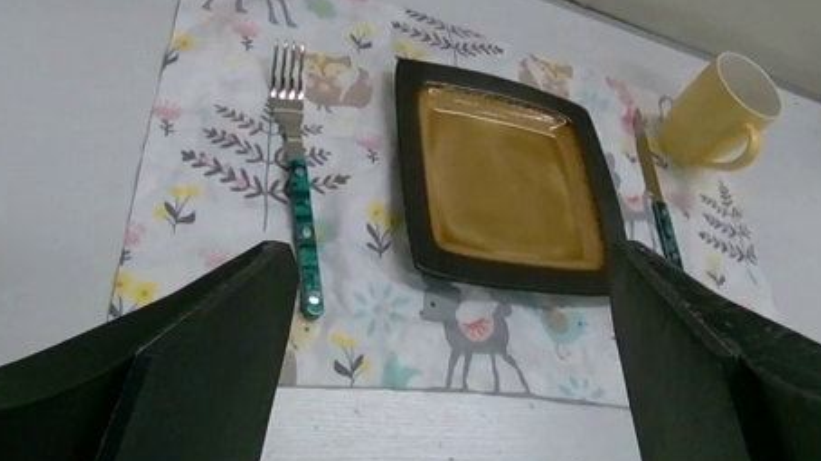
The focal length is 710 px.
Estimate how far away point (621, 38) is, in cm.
79.6
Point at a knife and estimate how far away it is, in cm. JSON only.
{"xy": [664, 228], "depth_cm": 63.9}
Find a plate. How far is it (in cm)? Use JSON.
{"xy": [509, 192], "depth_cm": 57.0}
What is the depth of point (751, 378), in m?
0.076
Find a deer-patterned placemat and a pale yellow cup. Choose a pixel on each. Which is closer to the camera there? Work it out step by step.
Deer-patterned placemat: at (395, 329), depth: about 45.9 cm
Pale yellow cup: at (720, 112), depth: about 64.8 cm
Depths: 45.9 < 64.8
Closer to the camera: deer-patterned placemat
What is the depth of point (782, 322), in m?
0.652
